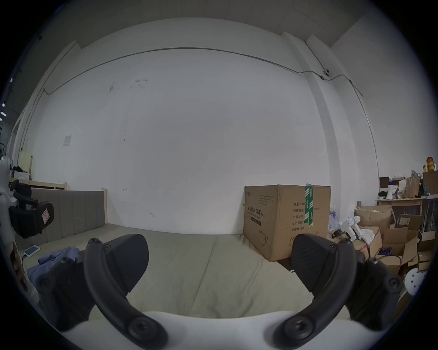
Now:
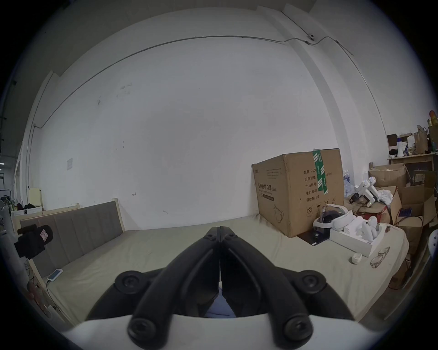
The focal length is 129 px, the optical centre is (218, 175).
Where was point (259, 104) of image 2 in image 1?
[264, 130]
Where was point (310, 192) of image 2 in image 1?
[296, 223]
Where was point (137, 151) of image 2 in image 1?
[137, 148]
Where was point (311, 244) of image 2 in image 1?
[289, 270]
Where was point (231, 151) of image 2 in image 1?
[228, 169]
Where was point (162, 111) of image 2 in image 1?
[171, 115]
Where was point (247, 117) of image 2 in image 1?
[250, 140]
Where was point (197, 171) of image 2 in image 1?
[192, 182]
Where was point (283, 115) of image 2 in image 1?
[284, 145]
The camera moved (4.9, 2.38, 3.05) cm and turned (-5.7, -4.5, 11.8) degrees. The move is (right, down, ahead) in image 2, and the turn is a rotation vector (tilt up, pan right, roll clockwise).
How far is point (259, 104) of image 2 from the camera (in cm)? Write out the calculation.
In image 1: (264, 130)
Lens distortion: too large to triangulate
Estimated depth: about 129.0 cm
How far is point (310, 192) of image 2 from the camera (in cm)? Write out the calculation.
In image 1: (296, 223)
Lens distortion: too large to triangulate
Estimated depth: about 65.0 cm
